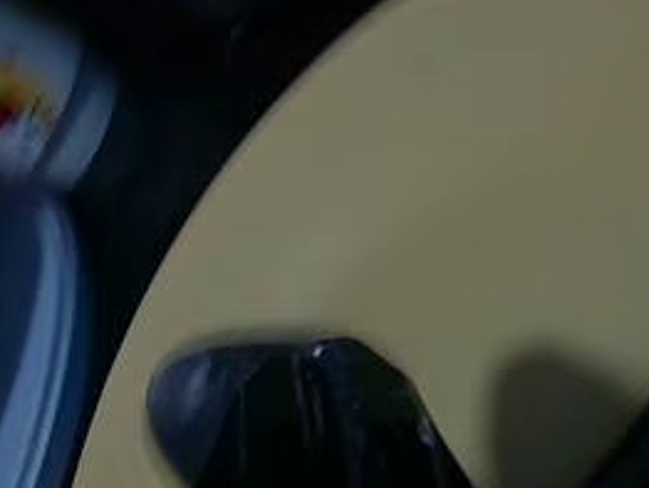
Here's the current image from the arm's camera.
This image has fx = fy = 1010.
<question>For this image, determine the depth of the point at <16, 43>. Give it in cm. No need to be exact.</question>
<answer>42 cm</answer>
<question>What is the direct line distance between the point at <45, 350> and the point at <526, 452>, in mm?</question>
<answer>277 mm</answer>
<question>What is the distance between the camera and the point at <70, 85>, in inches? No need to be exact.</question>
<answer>17 in</answer>
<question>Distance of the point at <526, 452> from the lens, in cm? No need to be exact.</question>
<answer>15 cm</answer>
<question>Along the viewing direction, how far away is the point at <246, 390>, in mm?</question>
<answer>89 mm</answer>
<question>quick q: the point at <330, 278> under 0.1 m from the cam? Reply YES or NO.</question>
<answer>NO</answer>
